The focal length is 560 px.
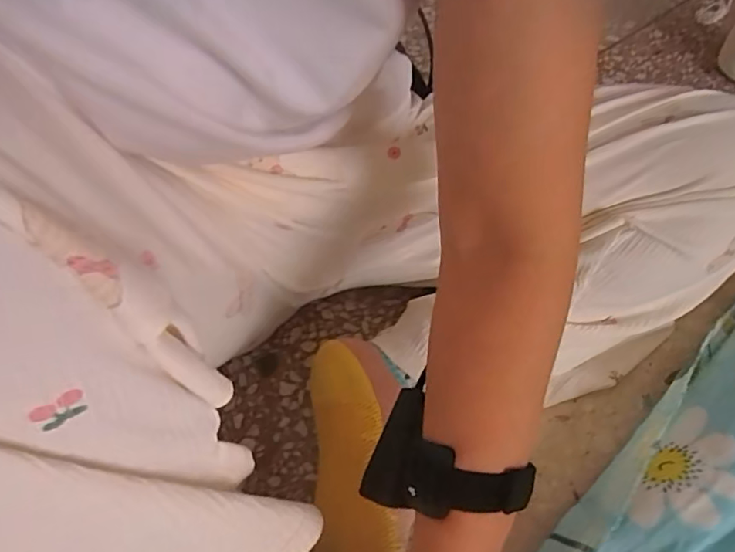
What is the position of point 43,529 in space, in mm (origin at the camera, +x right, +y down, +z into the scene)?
(-99, 81, 191)

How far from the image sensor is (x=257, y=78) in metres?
0.24

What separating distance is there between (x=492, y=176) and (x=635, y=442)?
280 millimetres

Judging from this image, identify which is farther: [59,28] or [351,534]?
[351,534]

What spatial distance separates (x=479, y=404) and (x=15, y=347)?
188 millimetres

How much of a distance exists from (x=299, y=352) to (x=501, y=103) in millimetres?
339

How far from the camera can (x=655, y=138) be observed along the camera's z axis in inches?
15.72

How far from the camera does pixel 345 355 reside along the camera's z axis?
42.7 cm

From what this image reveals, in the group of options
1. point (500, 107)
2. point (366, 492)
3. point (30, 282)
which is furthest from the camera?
point (366, 492)

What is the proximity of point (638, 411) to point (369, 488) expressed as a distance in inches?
9.97

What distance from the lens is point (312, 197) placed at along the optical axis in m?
0.37

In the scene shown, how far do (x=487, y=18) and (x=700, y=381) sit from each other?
379mm

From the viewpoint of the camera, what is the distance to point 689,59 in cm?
67.3

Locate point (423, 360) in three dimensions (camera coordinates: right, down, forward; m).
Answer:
(0.046, 0.066, 0.427)

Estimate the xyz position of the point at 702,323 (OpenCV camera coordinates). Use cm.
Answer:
(30.9, 4.3, 46.4)

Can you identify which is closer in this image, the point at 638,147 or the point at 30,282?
the point at 30,282

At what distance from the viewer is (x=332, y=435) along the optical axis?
1.367 feet

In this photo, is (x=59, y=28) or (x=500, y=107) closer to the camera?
(x=59, y=28)

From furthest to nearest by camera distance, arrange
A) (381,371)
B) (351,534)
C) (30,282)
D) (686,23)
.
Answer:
(686,23) → (381,371) → (351,534) → (30,282)

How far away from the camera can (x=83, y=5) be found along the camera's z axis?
0.648 feet

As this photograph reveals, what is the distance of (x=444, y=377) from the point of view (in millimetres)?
290

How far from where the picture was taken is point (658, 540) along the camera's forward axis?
0.35 m

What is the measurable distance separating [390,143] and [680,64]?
0.49 m
